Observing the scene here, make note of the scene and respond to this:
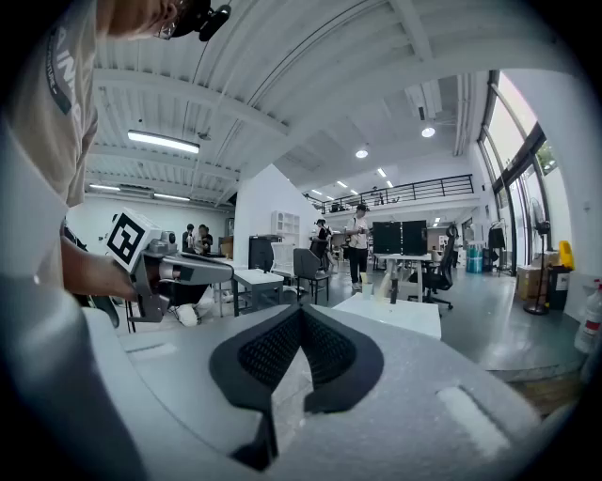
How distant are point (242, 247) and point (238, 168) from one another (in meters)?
1.784

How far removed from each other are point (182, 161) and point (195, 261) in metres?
3.477

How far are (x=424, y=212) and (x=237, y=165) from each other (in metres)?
6.746

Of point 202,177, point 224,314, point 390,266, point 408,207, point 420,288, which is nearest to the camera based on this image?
point 420,288

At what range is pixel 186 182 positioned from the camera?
3449 millimetres

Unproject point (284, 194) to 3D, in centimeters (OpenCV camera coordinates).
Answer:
(-55.7, -136.0, 452.3)

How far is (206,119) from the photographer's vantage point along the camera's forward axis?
4.687 feet

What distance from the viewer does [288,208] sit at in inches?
180.65

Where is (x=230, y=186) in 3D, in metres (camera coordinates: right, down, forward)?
(-1.864, -1.323, 3.421)

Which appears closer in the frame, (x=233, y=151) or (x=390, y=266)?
(x=390, y=266)

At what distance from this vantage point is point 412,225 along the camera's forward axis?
5.353 ft

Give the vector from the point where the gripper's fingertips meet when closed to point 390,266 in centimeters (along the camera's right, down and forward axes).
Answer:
(107.5, 30.5, 141.8)

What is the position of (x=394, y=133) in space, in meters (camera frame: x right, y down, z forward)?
(3.818, -4.225, 4.472)

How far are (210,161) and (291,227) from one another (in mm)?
2919

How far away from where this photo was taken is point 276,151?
6.702 feet

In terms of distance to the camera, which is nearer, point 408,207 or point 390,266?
point 390,266

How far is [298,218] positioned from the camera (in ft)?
15.952

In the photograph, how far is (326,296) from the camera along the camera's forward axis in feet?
7.363

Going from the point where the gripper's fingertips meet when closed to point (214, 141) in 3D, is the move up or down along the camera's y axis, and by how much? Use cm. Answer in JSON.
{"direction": "up", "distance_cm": 166.6}

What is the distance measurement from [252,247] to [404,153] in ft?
23.237

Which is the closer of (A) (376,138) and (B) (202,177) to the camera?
(B) (202,177)

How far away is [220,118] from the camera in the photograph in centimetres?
147.2

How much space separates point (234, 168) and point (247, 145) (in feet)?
3.243

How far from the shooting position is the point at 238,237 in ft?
9.182

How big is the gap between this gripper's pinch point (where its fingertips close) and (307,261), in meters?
1.741

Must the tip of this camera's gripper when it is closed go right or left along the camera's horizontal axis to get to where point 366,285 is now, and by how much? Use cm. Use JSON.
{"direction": "right", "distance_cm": 46.8}

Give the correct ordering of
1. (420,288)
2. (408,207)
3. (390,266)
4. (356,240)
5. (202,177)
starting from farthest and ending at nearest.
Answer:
(408,207), (202,177), (356,240), (390,266), (420,288)
